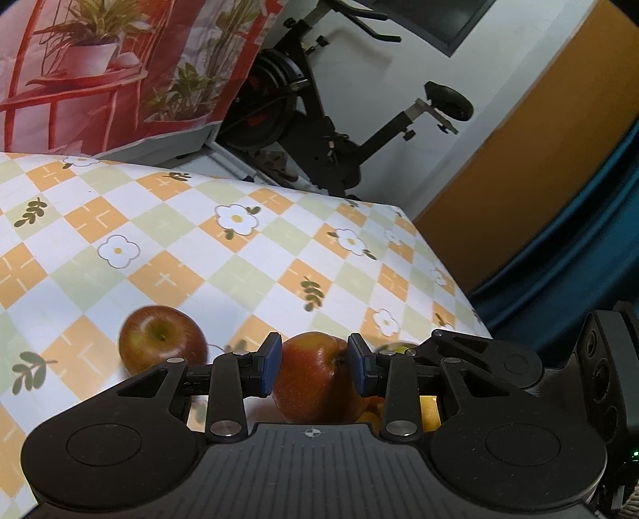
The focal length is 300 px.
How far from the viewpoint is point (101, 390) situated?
0.16 meters

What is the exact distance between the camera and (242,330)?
265mm

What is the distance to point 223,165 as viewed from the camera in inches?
49.65

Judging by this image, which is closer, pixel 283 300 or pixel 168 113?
pixel 283 300

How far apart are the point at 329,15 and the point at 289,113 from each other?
1.981 ft

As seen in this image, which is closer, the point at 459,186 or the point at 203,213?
the point at 203,213

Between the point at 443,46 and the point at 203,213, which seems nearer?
the point at 203,213

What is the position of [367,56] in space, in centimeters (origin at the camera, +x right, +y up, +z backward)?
(25.3, 99.7, -112.0)

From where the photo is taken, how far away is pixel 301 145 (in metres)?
1.21

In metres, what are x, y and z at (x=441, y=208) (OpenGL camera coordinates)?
(0.391, 0.186, -0.839)

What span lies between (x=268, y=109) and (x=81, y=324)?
121.1 centimetres

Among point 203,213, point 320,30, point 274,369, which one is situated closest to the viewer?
point 274,369

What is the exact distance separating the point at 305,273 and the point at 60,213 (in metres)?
0.29

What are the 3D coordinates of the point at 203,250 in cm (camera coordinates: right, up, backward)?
(-11.5, 2.0, -30.0)

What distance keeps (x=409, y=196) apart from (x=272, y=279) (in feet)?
4.18

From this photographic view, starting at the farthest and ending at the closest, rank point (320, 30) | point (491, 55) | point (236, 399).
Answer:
point (320, 30) → point (491, 55) → point (236, 399)

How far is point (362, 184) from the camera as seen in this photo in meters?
1.48

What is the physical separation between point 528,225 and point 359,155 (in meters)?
0.69

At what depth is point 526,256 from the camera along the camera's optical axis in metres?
0.77

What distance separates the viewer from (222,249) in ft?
1.04

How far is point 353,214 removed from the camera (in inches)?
20.53

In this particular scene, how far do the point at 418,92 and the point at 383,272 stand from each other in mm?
1126

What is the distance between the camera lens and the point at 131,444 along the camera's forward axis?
1.88 inches
